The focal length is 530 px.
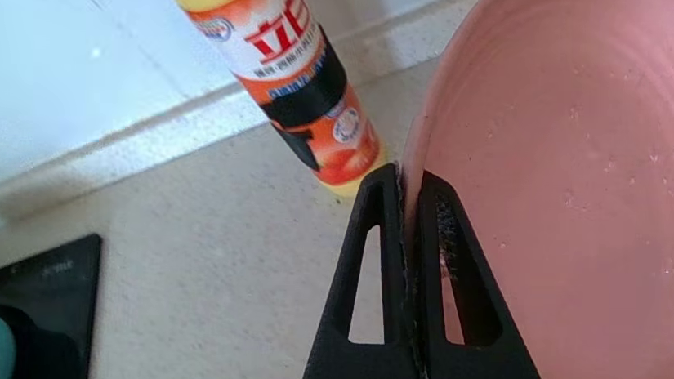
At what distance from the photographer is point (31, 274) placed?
1.604 ft

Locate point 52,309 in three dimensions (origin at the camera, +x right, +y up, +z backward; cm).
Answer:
(-24.3, -10.3, -45.4)

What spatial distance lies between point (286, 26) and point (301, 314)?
194mm

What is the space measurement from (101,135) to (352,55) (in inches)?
9.08

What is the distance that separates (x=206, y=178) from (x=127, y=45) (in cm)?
12.5

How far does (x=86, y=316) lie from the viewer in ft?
1.430

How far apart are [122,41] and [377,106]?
0.200 m

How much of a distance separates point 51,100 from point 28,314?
187 millimetres

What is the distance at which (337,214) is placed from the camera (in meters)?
0.394

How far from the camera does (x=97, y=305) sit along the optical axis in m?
0.441

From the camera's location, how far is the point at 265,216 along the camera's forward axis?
420mm

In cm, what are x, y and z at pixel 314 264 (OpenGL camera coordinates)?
(-1.5, -5.4, -38.0)

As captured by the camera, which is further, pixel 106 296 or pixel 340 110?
pixel 106 296

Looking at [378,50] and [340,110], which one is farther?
[378,50]

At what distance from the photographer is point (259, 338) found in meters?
0.367

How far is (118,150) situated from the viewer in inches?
18.97

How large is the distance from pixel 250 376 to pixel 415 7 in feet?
0.971

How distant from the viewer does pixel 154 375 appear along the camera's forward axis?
0.384 metres

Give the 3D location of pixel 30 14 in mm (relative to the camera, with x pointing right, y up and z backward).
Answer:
(-213, 122, -377)

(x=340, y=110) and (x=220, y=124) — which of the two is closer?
(x=340, y=110)

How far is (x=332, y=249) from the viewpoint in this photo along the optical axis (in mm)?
381
